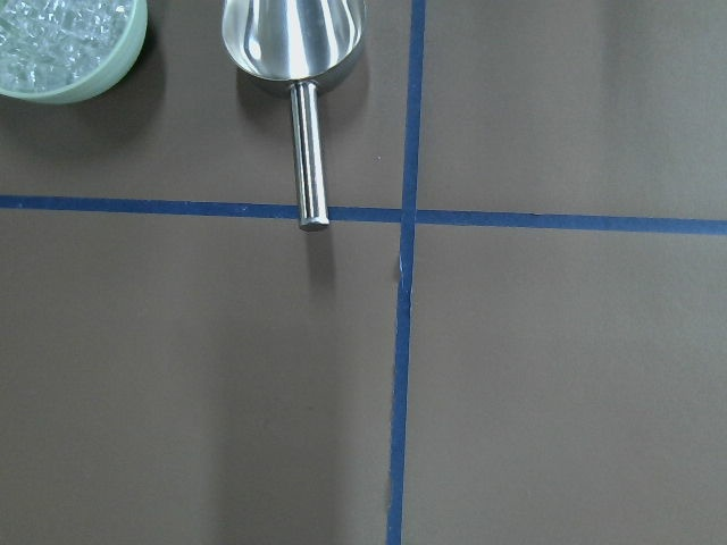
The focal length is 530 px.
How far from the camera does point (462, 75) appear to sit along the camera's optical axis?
37.8 cm

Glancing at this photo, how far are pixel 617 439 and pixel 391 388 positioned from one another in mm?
156

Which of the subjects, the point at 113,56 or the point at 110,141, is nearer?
the point at 113,56

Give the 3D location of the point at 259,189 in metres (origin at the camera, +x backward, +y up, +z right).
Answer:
(-0.381, 0.059, -0.076)

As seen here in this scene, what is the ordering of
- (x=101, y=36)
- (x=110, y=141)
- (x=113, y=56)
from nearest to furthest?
(x=113, y=56) → (x=101, y=36) → (x=110, y=141)

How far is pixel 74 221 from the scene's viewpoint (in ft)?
1.271

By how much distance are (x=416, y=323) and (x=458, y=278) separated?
0.141ft

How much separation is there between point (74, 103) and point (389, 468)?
0.353 metres

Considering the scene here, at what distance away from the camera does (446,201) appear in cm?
37.3

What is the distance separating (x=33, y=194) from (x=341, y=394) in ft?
0.894

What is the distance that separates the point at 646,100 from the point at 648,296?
13.8 centimetres

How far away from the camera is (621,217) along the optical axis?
0.365 meters

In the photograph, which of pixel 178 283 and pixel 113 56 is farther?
pixel 178 283

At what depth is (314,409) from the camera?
0.368 metres

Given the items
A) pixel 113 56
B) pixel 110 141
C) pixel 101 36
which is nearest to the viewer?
pixel 113 56

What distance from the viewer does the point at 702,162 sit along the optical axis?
0.364 metres

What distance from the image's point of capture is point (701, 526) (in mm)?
348

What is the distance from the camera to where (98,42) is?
0.356 m

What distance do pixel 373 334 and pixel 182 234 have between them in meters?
0.156

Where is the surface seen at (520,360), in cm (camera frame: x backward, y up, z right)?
(-36.2, -6.2, 10.8)

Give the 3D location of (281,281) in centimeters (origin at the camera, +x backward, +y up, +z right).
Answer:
(-37.6, -0.7, -6.0)

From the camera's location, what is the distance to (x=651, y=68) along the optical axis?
37.1 centimetres
